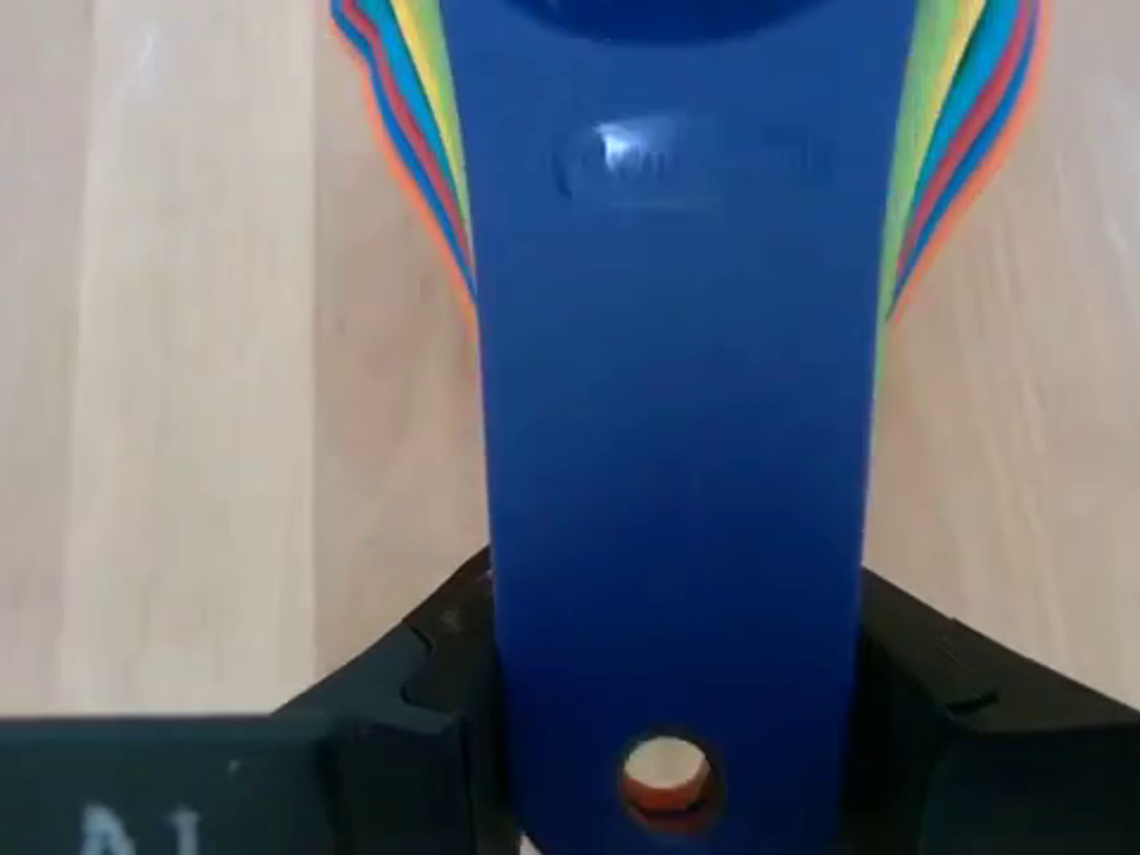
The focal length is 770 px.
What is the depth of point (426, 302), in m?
0.16
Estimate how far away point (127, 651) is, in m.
0.14
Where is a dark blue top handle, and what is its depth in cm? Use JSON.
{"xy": [680, 138], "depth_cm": 6.0}
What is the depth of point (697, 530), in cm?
6.7
